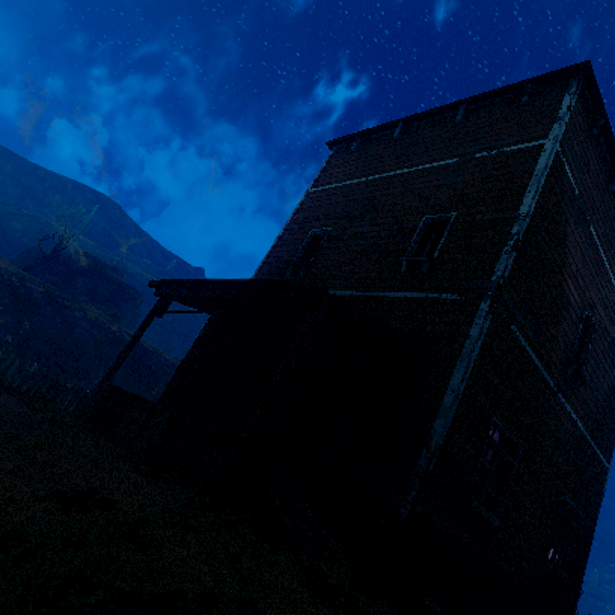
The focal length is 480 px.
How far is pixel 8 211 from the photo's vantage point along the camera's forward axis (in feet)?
217

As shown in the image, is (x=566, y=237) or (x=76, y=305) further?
(x=76, y=305)

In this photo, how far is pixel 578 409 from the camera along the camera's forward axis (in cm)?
1088

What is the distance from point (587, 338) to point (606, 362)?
154cm

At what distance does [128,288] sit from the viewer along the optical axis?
4219 cm

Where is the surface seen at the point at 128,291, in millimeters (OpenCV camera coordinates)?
(-14475, -1305, 41347)

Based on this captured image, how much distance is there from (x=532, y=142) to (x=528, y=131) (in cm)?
46

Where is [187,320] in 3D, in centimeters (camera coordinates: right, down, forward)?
(-1563, 171, 6622)

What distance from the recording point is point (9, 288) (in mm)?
28580

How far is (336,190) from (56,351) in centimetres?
1905

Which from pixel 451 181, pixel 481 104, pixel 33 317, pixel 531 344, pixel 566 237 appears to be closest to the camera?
pixel 531 344

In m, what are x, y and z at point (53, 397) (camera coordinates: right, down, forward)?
(-7.26, 2.60, 14.72)

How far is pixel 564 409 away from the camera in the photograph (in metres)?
10.4

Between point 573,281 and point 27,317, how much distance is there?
2683 cm

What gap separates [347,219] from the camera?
13.0 m

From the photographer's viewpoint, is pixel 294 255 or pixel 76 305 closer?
pixel 294 255

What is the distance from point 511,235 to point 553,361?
10.3 feet

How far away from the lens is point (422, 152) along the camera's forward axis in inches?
495

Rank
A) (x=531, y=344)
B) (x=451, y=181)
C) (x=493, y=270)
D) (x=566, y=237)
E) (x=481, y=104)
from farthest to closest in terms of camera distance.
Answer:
(x=481, y=104)
(x=451, y=181)
(x=566, y=237)
(x=531, y=344)
(x=493, y=270)

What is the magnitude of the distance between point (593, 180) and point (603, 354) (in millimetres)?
4449

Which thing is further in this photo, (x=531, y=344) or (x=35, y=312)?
(x=35, y=312)

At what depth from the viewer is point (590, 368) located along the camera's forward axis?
11.3m

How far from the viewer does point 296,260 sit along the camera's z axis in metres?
13.5
